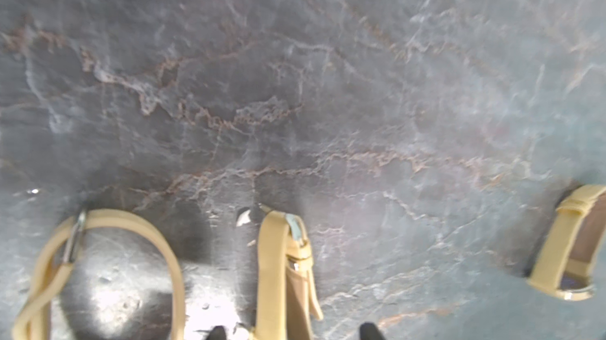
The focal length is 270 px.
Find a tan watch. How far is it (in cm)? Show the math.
Pixel: (554, 279)
Edges: (558, 298), (587, 185)
Span in pixels = √((587 − 558)² + (298 − 185)²) = 117 px
Physical span ≈ 8.5 cm
Depth = focal length × physical span ÷ span in pixels = 270 × 8.5 ÷ 117 = 19.6 cm
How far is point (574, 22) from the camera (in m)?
0.162
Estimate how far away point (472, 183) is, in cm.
16.5
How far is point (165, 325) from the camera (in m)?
0.113
